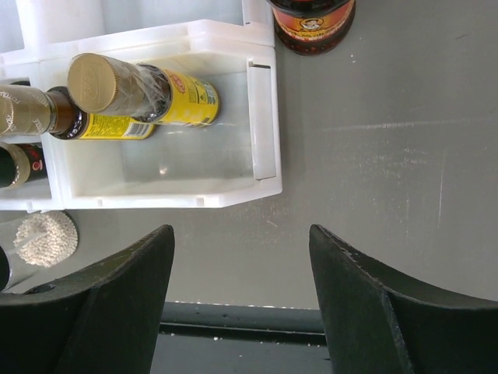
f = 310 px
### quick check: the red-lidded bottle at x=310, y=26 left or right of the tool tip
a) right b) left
a)

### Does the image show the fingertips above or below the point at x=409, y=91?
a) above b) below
b)

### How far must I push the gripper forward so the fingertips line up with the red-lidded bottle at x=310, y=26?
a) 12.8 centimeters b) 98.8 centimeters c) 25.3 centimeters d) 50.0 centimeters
a)

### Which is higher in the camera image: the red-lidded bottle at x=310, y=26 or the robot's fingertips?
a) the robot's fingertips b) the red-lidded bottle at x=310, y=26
b)

